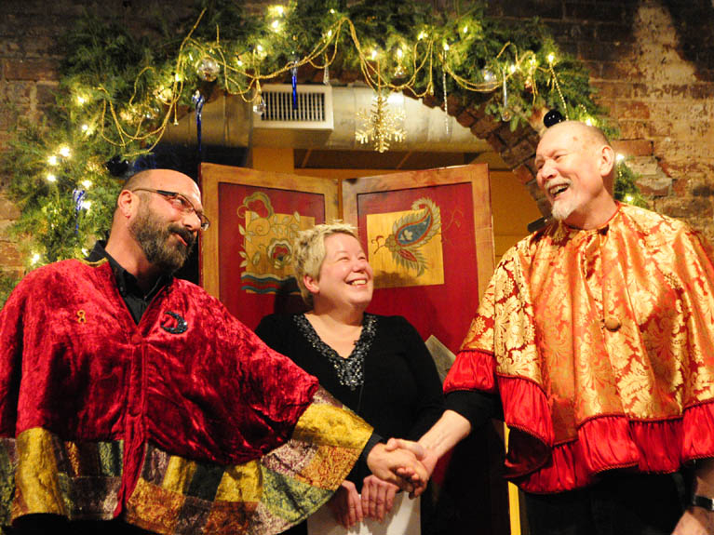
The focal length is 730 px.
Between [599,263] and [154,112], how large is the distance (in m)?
2.07

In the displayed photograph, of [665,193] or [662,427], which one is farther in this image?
[665,193]

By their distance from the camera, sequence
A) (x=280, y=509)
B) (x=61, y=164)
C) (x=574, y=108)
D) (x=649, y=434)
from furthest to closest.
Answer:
1. (x=574, y=108)
2. (x=61, y=164)
3. (x=280, y=509)
4. (x=649, y=434)

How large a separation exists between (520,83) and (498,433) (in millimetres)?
1698

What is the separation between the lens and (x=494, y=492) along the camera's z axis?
9.99 feet

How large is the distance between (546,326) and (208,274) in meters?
1.65

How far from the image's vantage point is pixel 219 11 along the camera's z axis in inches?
128

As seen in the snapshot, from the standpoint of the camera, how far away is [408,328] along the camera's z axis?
9.38 ft

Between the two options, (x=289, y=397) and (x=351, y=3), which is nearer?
(x=289, y=397)

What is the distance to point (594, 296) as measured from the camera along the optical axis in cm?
204

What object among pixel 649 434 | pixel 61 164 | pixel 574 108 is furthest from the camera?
pixel 574 108

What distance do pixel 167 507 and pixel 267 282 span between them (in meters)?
1.47

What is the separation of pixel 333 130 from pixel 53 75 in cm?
221

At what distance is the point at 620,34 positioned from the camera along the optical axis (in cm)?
403

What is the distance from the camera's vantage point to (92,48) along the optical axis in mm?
3259

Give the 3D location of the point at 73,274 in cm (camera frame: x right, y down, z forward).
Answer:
(-80, 2, 204)

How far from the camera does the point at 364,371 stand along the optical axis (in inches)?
104

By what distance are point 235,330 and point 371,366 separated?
0.59 m

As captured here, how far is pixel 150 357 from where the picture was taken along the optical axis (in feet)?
6.69

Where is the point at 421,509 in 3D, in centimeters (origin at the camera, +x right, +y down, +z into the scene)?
(24, 90, 269)

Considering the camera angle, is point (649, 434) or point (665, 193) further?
point (665, 193)

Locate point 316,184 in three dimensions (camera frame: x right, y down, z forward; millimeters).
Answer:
(-197, -409, 3578)

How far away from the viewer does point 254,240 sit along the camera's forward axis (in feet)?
11.0
